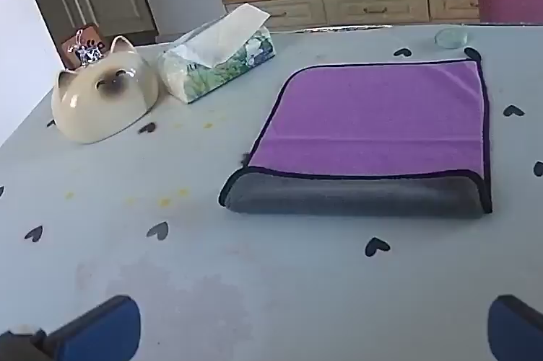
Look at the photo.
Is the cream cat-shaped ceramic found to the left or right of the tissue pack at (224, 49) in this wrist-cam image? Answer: left
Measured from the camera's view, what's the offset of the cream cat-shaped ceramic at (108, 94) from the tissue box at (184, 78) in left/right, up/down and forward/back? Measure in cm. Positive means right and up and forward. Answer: -11.0, -2.4, -2.8
